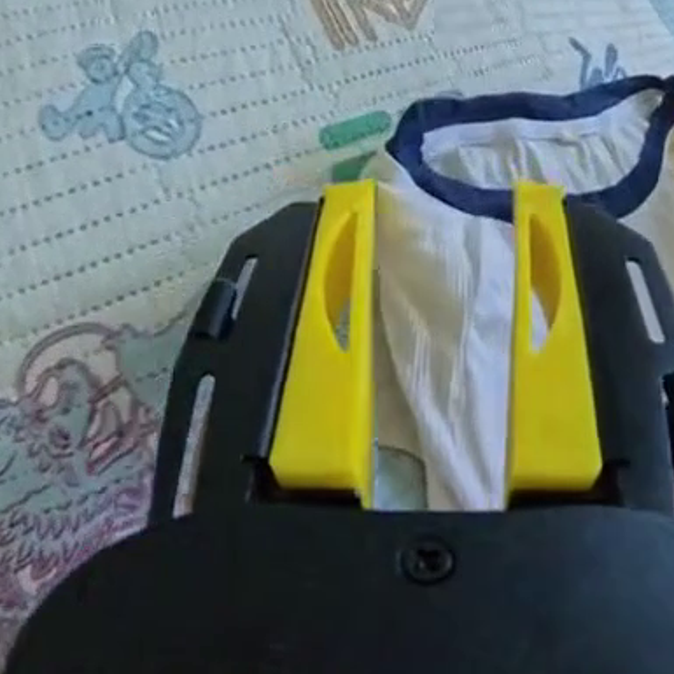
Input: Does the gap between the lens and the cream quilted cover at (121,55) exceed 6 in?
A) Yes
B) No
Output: A
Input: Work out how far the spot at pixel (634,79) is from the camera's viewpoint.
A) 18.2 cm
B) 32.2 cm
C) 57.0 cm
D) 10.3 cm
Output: B
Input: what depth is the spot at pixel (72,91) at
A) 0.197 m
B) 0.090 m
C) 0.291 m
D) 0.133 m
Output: A
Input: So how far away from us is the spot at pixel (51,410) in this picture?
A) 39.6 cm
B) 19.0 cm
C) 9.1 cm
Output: B
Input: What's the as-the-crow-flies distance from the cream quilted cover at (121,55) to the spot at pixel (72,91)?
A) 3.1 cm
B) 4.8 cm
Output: A
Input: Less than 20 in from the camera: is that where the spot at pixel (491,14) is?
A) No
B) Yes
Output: B
